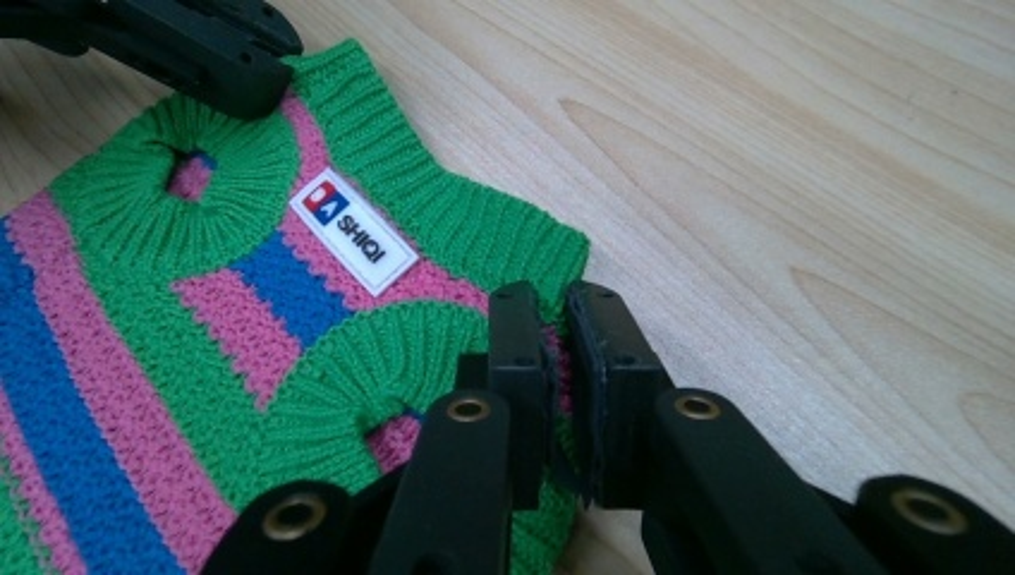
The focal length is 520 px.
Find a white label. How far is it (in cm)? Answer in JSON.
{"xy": [341, 216], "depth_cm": 11.6}
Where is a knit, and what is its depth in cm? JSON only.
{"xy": [216, 377], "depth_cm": 9.9}
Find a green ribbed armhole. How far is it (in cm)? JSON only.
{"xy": [499, 243], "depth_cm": 10.4}
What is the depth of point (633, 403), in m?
0.072
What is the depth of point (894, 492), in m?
0.053
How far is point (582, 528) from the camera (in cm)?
8.8
